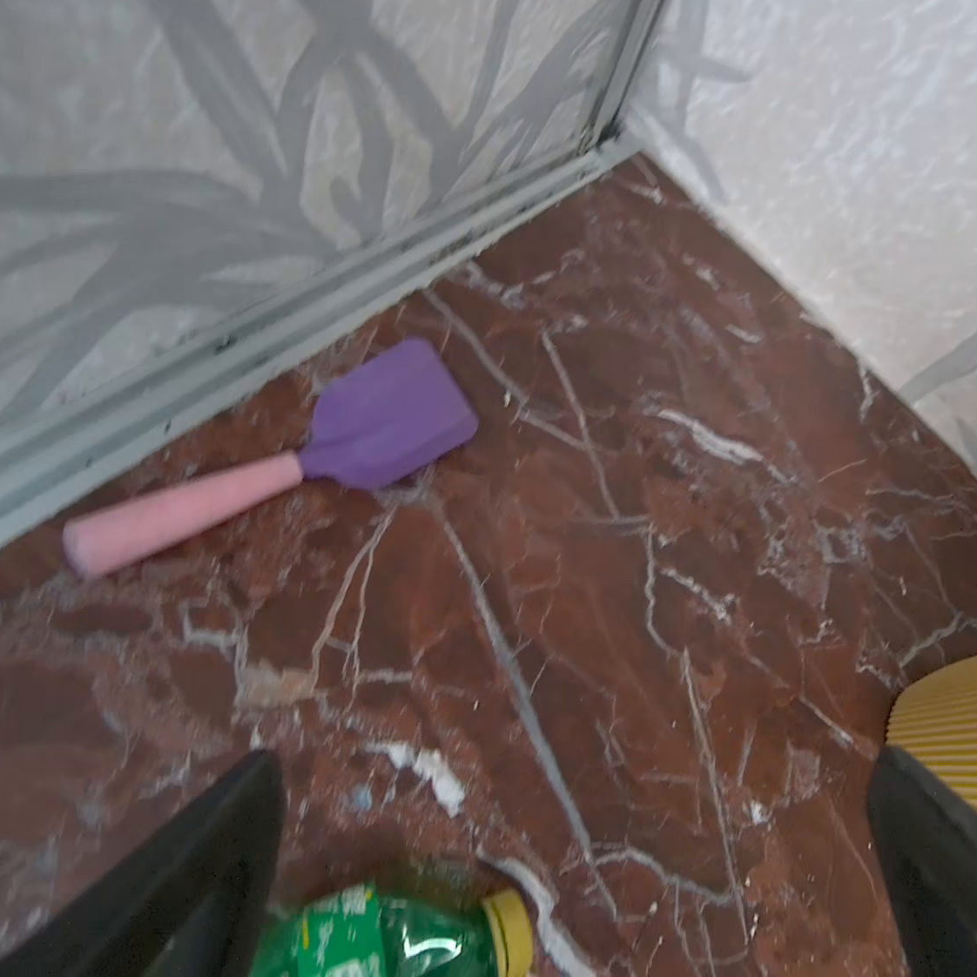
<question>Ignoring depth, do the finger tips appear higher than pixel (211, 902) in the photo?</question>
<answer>yes</answer>
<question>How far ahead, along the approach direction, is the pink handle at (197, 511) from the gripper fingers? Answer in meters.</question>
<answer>about 0.188 meters</answer>
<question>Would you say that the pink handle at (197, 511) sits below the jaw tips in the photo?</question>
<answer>no</answer>
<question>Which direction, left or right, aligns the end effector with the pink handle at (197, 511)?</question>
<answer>left</answer>
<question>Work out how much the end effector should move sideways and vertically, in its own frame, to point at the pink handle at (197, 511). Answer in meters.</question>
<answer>left by 0.183 meters, then down by 0.067 meters</answer>
